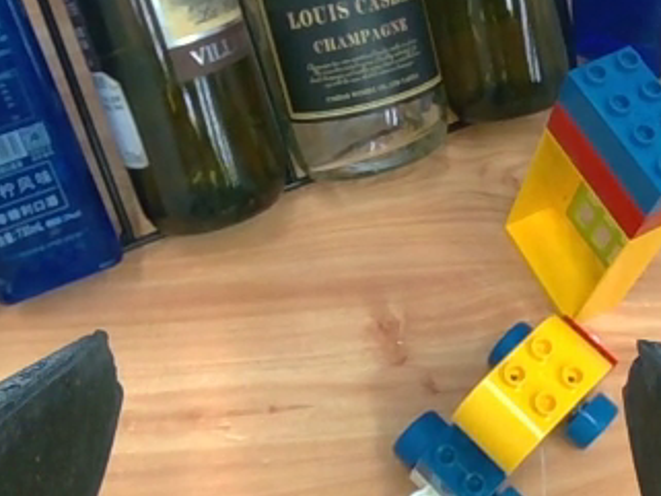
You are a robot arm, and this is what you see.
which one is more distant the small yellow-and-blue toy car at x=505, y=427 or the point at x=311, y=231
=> the point at x=311, y=231
